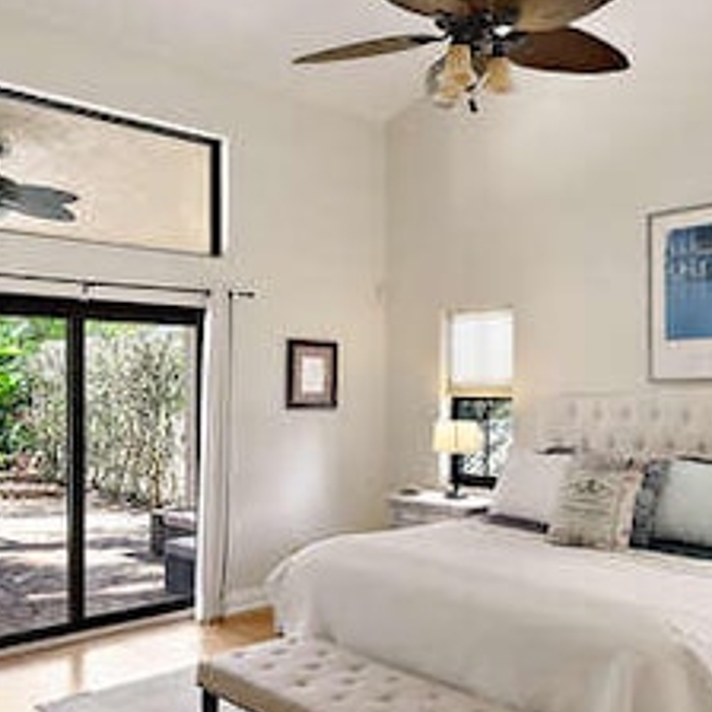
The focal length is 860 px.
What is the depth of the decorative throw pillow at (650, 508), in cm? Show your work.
Edges: (658, 459), (639, 547)
Real span ≈ 39.3 cm
Span in pixels = sqrt((658 - 639)^2 + (547 - 459)^2) = 90 px
Depth = focal length * real span / span in pixels = 860 * 39.3 / 90 = 375.5 cm
